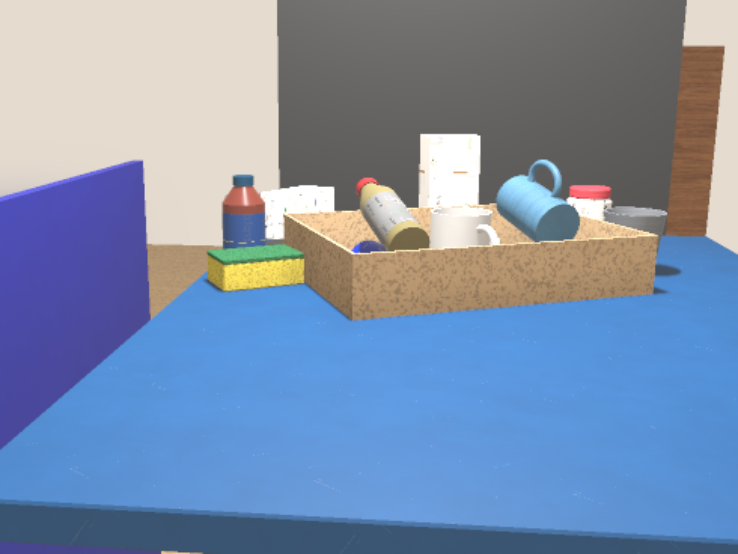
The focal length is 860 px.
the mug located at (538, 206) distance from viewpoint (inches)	44
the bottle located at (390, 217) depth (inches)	39
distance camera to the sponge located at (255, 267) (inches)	43
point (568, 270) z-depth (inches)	41
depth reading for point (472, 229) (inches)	43
